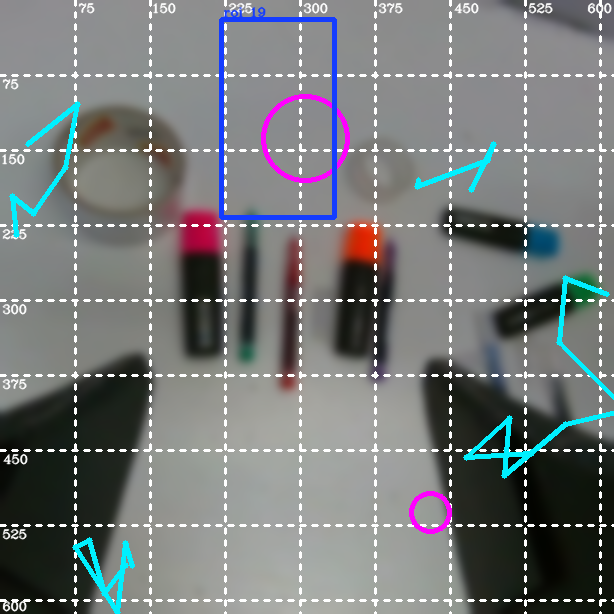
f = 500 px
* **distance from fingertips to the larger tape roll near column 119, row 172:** 11 inches
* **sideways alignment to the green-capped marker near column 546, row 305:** right: 8 inches
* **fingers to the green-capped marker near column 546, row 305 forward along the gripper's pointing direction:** 7 inches
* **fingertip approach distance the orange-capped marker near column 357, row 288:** 7 inches
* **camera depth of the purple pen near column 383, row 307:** 15 inches
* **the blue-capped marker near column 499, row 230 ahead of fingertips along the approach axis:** 10 inches
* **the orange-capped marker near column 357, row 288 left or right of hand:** right
